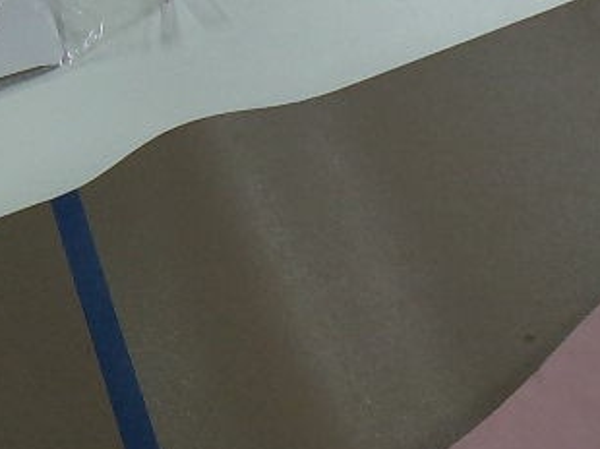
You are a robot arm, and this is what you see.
Depth of point x=486, y=242 from the viewer?
=> 28.5 cm
camera to point x=320, y=74 longer than camera to point x=248, y=438?
=> yes
What depth does the camera see point x=359, y=66 at?
=> 46.8 cm
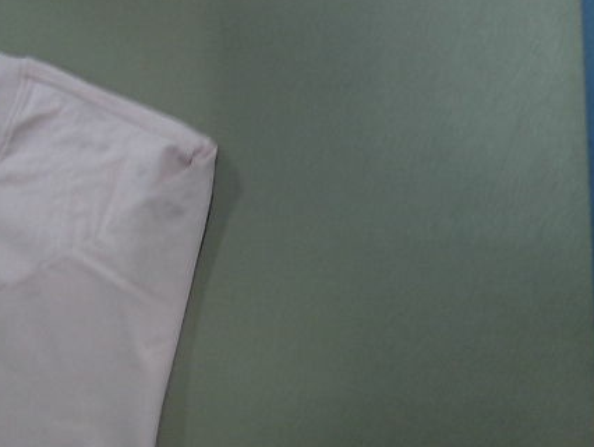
Depth of point x=536, y=301 from the viewer?
=> 30.1 cm
What depth does the camera see point x=99, y=432 at?
=> 32.0 cm
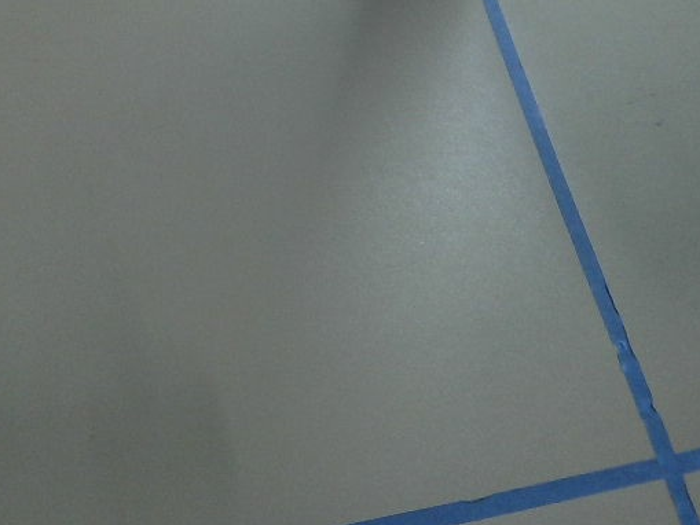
Depth of point x=457, y=161 from the viewer?
=> 36.5 cm
What depth does the camera see point x=336, y=202 at?
=> 34.7 cm
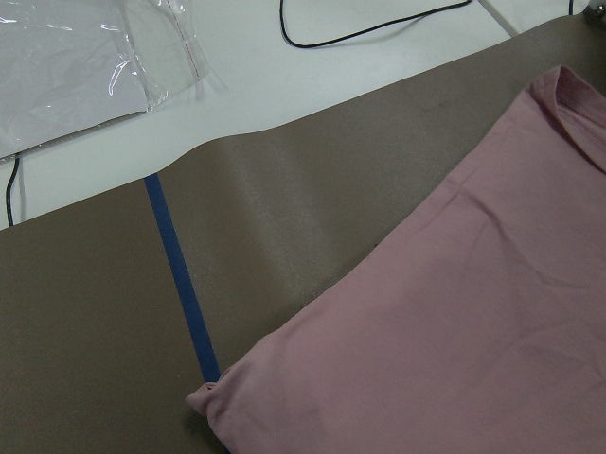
Depth of point x=452, y=47 from the viewer?
=> 49.2 cm
What depth does the camera see point x=193, y=334 at?
=> 26.2 cm
